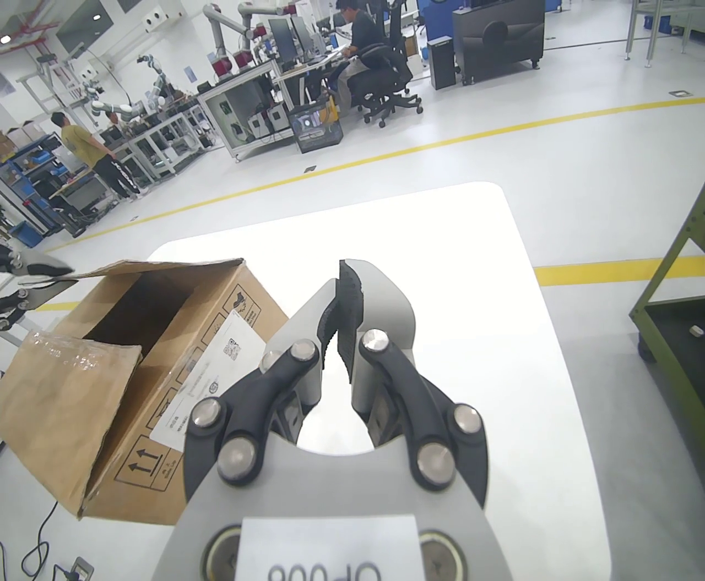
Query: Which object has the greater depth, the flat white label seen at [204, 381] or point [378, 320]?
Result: flat white label seen at [204, 381]
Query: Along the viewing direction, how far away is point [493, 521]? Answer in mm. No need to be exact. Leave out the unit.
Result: 198
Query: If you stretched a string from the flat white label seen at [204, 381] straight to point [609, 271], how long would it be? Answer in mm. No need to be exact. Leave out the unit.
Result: 1301
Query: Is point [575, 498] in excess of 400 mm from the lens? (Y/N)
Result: N.
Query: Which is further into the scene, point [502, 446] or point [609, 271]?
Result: point [609, 271]
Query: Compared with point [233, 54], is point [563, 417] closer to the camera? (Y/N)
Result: Y.
